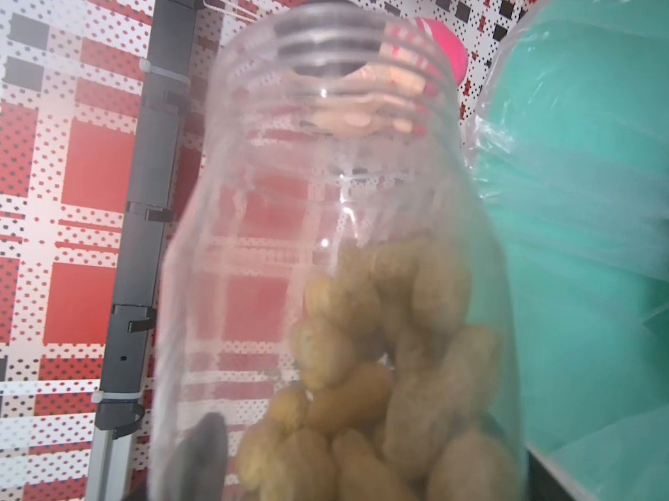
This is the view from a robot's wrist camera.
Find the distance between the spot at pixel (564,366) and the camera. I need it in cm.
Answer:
19.6 cm.
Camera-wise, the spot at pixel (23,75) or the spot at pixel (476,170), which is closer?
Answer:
The spot at pixel (476,170).
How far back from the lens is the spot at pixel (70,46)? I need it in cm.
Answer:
28.4 cm.
